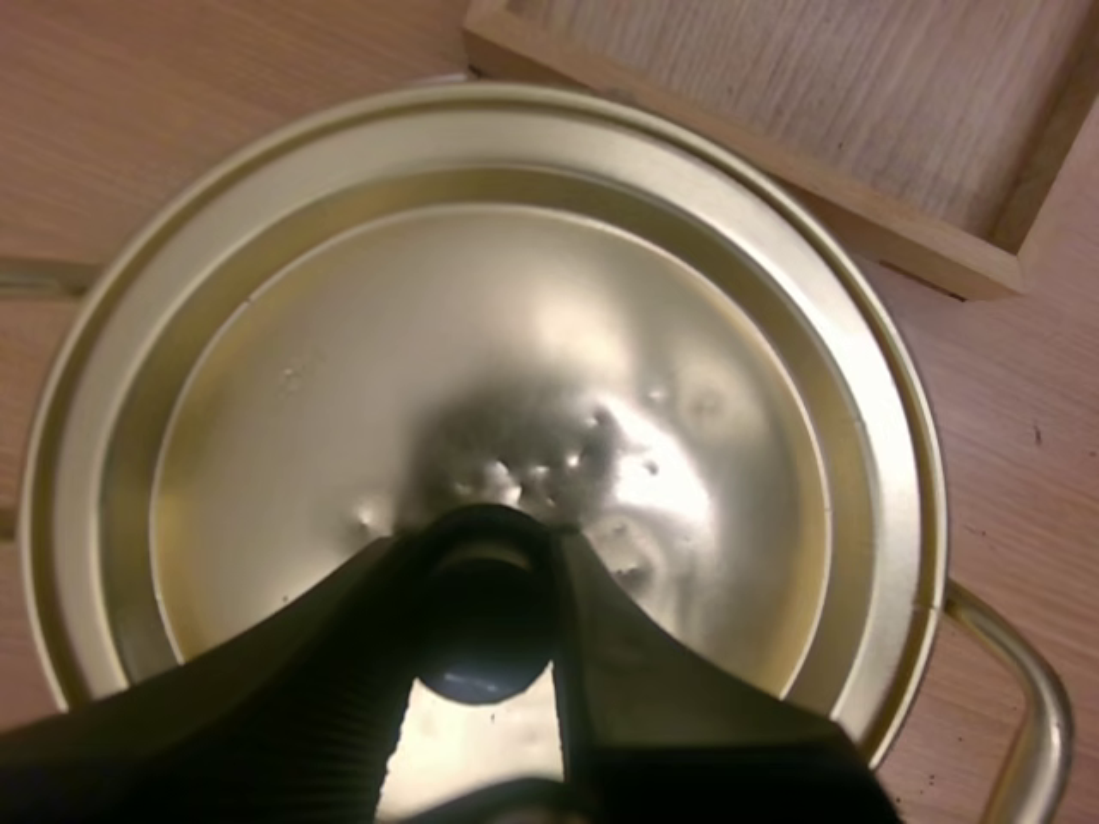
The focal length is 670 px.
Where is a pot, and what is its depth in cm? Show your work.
Pixel: (440, 299)
Endpoints: (54, 367), (944, 475)
Size in the image = sqrt((944 - 54)**2 + (475 - 367)**2) = 897 px
True size ~ 16.2 cm
Depth = focal length * true size / size in the image = 670 * 16.2 / 897 = 12.1 cm
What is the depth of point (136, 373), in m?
0.120
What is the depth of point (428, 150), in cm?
12.1
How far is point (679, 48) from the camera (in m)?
0.177
